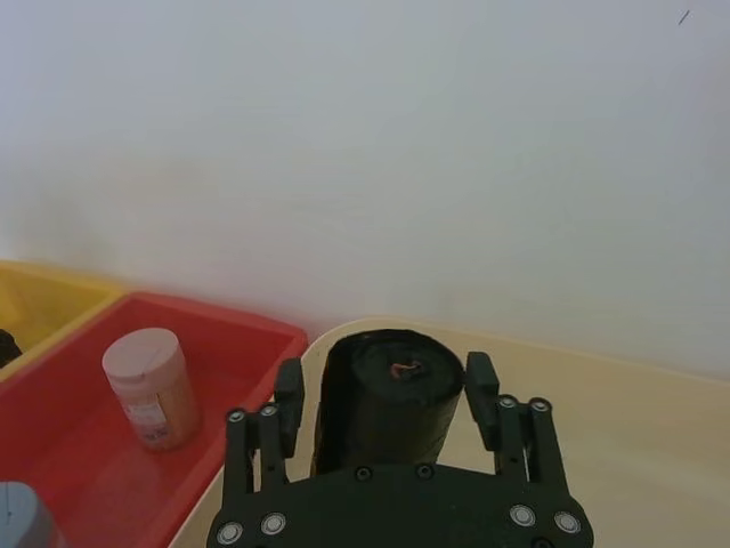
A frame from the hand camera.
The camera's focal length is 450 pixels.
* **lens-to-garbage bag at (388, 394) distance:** 5.9 in.
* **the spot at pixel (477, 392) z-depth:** 6.4 in.
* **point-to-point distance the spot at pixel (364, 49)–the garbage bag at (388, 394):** 8.1 in.
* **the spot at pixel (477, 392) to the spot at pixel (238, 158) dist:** 9.8 in.
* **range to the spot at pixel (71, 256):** 17.6 in.
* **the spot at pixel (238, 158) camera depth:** 12.9 in.
